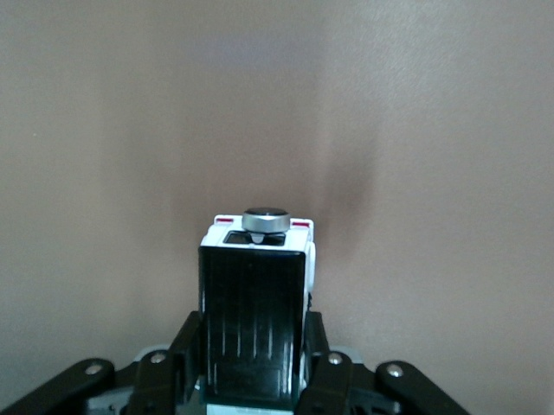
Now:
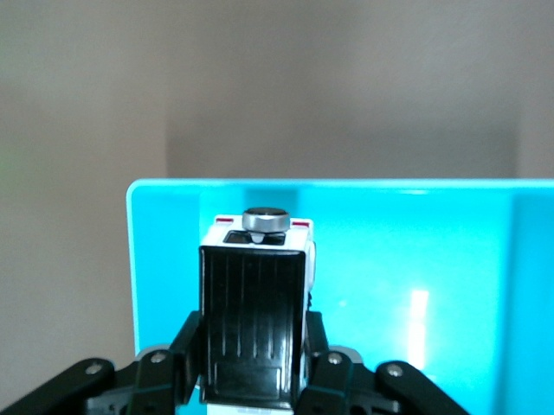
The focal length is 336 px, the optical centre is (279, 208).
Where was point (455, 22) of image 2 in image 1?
[467, 245]
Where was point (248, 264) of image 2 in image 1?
moved
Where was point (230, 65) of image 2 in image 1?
[94, 263]
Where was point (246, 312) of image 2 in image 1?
moved
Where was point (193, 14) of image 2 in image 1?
[23, 168]
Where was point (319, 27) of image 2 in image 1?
hidden
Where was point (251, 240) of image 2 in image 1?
moved
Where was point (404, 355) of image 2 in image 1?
out of view
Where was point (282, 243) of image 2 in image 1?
moved
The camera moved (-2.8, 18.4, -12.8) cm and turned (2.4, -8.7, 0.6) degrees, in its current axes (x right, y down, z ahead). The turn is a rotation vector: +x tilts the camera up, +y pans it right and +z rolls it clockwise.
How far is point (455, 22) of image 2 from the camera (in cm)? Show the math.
In image 1: (467, 245)
Lens distortion: small
Without the rotation = (467, 245) rotated by (-2.4, 8.7, -0.6) degrees = (543, 262)
Disparity in y = 262 - 22 = 240 px
Pixels from centre = 262 - 208 = 54 px
Depth = (focal length × move down - pixels from centre × move ahead) / disparity = (336 × 18.4 - 54 × (-12.8)) / 240 = (6182.4 - (-691.2)) / 240 = 6873.6 / 240 = 28.6 cm
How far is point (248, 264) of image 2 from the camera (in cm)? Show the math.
In image 1: it moved, so can't triangulate
Depth ≈ 13.9 cm
